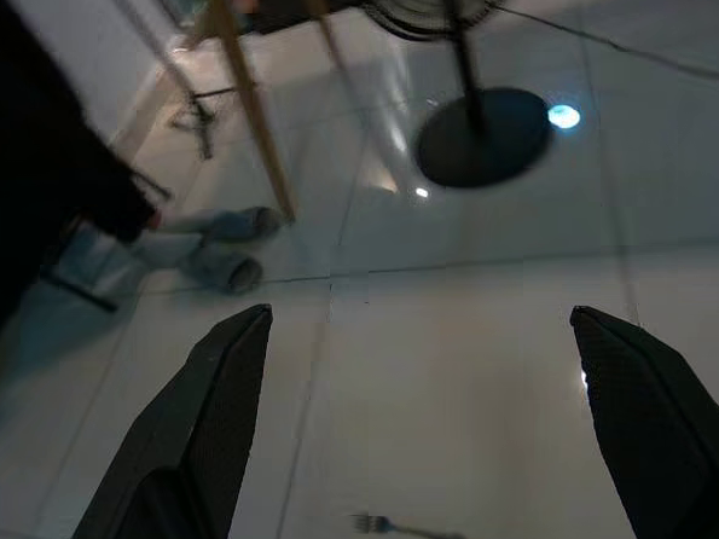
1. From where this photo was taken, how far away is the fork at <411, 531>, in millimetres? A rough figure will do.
731mm.
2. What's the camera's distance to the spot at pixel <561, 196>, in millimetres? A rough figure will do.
The camera is 938mm from the spot at pixel <561, 196>.
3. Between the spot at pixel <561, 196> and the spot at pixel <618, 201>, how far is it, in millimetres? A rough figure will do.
Best guess: 99mm.
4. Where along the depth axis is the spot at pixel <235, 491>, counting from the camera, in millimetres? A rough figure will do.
Its depth is about 85mm.
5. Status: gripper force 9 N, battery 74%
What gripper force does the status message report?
9 N
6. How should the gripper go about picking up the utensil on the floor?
Close the fingers gently across the middle of its handle, keeping clear of the prongs and not pressing hard into the tiles.
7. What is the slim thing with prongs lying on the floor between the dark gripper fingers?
It is a fork.
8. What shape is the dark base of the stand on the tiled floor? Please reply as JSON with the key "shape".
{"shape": "round"}
